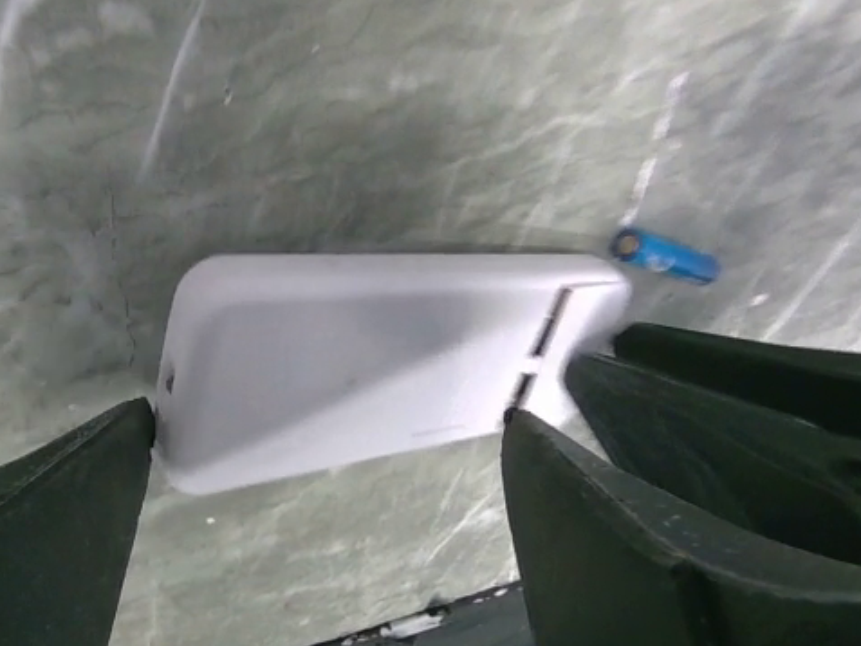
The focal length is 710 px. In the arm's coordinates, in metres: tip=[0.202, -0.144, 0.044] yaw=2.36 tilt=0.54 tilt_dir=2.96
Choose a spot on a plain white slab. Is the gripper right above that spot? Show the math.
Plain white slab: pixel (307, 363)
Where the gripper would land: (307, 392)
Offset right in the picture ≈ 0.001 m
Offset up in the picture ≈ 0.008 m
Picture right, in the arm's axes = (cos(yaw), sin(yaw)) = (cos(2.36), sin(2.36)) = (-0.710, 0.704)
Picture up, in the arm's axes = (-sin(yaw), cos(yaw)) = (-0.704, -0.710)
Move = offset right × picture right + offset up × picture up = 0.001 × (-0.710, 0.704) + 0.008 × (-0.704, -0.710) = (-0.006, -0.005) m
New position = tip + move = (0.202, -0.144) + (-0.006, -0.005) = (0.196, -0.149) m
Distance to move = √((-0.006)² + (-0.005)²) = 0.008 m
Lined up (within 0.02 m)? 0.008 < 0.02, so yes
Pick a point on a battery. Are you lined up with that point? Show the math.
Battery: pixel (643, 249)
Where the gripper would land: (307, 392)
Offset right in the picture ≈ 0.112 m
Offset up in the picture ≈ 0.005 m
Picture right, in the arm's axes = (cos(yaw), sin(yaw)) = (cos(2.36), sin(2.36)) = (-0.710, 0.704)
Picture up, in the arm's axes = (-sin(yaw), cos(yaw)) = (-0.704, -0.710)
Move = offset right × picture right + offset up × picture up = 0.112 × (-0.710, 0.704) + 0.005 × (-0.704, -0.710) = (-0.083, 0.075) m
New position = tip + move = (0.202, -0.144) + (-0.083, 0.075) = (0.119, -0.069) m
Distance to move = √((-0.083)² + 0.075²) = 0.112 m
Lined up (within 0.02 m)? 0.112 ≥ 0.02, so no
